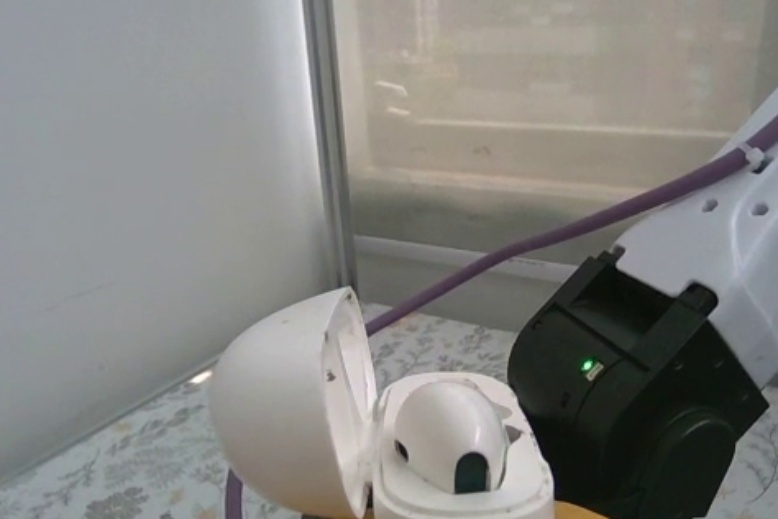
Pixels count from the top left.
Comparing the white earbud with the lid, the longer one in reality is the lid.
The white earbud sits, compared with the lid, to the right in the photo.
